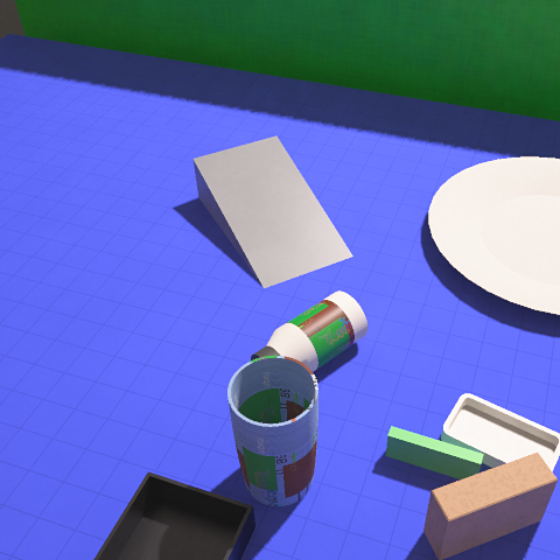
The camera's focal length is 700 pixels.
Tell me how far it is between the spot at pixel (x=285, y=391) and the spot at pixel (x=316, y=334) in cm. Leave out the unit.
7.8
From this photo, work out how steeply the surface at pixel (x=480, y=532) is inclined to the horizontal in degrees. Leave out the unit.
90
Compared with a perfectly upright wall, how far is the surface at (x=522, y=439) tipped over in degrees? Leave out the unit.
90
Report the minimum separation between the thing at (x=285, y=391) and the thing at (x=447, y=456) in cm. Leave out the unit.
5.1
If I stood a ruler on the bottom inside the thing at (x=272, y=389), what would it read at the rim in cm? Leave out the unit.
8.7
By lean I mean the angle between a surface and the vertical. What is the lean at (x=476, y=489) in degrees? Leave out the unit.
90
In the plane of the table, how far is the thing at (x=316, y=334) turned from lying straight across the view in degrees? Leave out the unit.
40
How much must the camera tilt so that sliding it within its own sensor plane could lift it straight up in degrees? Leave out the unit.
42
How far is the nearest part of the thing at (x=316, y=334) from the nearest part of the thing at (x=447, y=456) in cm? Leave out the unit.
8.0
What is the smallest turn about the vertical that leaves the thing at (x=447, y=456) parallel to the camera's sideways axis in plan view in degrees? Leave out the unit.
23
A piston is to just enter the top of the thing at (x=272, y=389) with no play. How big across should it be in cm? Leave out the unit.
5.1
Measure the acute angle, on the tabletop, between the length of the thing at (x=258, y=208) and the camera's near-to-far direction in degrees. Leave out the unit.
24
